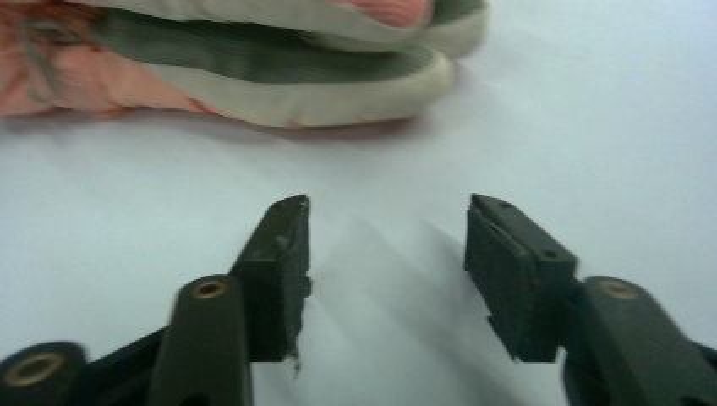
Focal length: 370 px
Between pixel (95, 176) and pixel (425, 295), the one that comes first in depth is pixel (425, 295).
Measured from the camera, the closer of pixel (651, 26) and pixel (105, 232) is pixel (105, 232).
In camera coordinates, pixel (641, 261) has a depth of 11.7 cm.
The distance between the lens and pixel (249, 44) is 13.2 cm.
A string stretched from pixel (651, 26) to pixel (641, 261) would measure 13.0 cm.
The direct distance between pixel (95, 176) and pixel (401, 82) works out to 12.1 cm.
